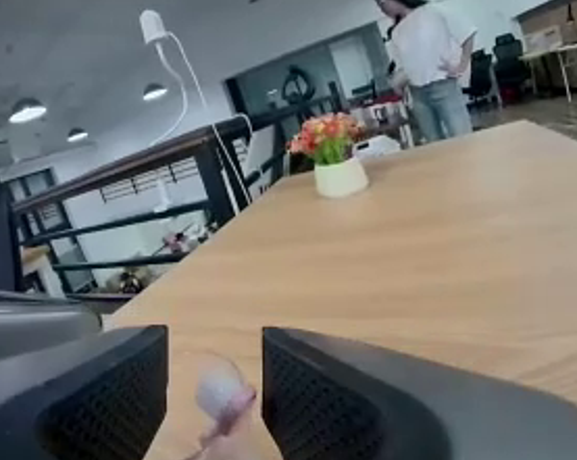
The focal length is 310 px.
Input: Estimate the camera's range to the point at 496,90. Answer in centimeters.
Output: 442.2 cm
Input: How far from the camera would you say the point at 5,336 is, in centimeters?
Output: 8.1 cm
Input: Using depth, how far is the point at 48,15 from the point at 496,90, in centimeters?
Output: 648.7 cm
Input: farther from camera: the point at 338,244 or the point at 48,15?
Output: the point at 48,15
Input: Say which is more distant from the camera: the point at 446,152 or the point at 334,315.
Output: the point at 446,152
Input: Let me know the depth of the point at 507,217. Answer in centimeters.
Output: 39.8 cm
